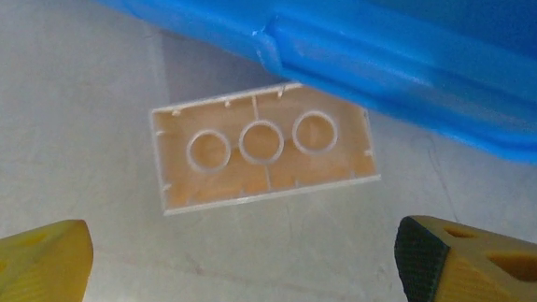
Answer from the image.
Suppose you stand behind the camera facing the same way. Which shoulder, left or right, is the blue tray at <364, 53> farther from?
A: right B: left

B

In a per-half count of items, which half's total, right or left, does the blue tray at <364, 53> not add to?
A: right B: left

B

